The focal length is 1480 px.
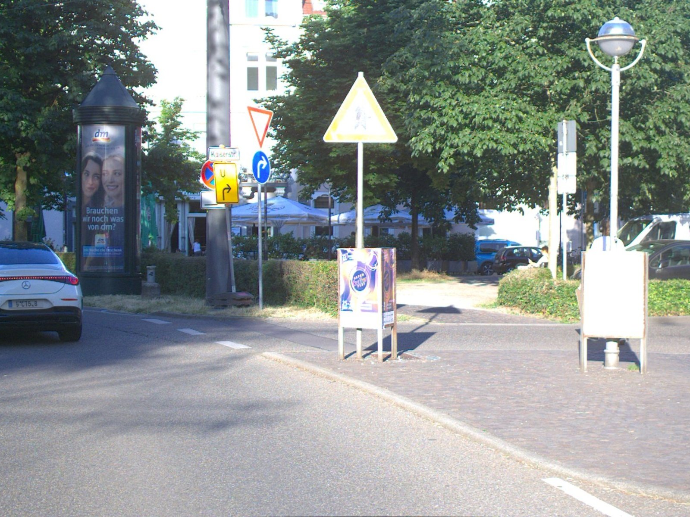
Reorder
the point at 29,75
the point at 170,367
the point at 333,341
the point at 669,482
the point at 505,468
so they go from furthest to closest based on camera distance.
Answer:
the point at 29,75, the point at 333,341, the point at 170,367, the point at 505,468, the point at 669,482

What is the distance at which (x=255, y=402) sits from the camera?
13.8m

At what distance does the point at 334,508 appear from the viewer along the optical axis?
8407 millimetres

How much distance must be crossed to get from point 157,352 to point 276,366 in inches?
115

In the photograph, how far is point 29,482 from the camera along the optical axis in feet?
30.9

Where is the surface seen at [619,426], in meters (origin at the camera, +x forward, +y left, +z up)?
(11.73, -2.19, -1.33)

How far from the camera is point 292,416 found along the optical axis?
1266 cm

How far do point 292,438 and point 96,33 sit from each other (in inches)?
1039

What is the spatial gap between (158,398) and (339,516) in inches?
254

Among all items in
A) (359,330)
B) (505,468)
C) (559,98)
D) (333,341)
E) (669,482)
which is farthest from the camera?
(559,98)

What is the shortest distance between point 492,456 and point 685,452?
1.37 m

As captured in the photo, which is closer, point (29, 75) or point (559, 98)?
point (559, 98)

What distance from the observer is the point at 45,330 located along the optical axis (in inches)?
783

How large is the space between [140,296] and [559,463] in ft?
84.3

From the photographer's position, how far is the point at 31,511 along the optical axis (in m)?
8.47

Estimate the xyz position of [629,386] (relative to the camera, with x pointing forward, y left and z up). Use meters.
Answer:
(14.73, -2.84, -1.27)

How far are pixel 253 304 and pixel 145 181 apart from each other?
29.6ft

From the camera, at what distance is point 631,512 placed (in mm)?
8204

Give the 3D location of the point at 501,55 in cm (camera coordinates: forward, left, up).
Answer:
(3165, -336, 433)

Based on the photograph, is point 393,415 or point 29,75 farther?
point 29,75

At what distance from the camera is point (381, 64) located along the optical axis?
3987cm

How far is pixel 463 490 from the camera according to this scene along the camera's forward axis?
8.94 meters

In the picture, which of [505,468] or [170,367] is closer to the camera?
[505,468]
